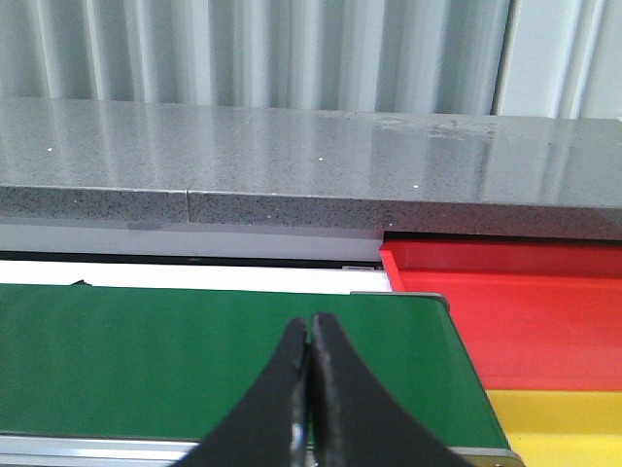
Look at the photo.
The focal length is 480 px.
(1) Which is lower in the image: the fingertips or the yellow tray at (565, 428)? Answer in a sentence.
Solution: The yellow tray at (565, 428) is lower in the image.
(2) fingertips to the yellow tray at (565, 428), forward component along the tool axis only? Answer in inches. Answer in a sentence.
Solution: Projected onto the approach axis, the distance from the fingertips to the yellow tray at (565, 428) comes to 6.7 in.
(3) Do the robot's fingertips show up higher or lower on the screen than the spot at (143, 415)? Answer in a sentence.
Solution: In the 2D image, the robot's fingertips appear higher than the spot at (143, 415).
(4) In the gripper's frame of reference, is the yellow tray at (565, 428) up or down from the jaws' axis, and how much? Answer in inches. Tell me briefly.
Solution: Move the gripper 7.3 in down.
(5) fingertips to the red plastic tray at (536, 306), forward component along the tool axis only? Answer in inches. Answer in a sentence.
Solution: Projected onto the approach axis, the distance from the fingertips to the red plastic tray at (536, 306) comes to 13.3 in.
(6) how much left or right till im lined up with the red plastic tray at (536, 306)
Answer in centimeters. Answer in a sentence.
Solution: Lining my fingers up with the red plastic tray at (536, 306) takes a sideways move of 23.1 cm to the right.
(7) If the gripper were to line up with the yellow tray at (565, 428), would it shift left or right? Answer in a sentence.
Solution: The yellow tray at (565, 428) is positioned to the gripper's right.
